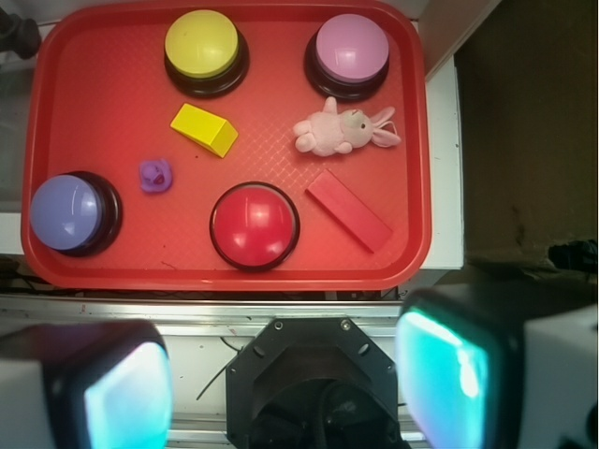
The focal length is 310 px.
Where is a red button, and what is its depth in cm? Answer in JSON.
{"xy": [254, 224], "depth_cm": 27.9}
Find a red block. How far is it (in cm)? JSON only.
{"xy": [350, 211], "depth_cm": 30.4}
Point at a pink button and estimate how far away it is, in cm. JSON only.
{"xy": [350, 51], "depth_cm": 28.8}
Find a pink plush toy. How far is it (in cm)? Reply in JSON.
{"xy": [339, 129], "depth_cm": 30.1}
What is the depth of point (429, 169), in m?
0.305
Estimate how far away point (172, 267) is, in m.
0.309
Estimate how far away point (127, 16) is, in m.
0.318
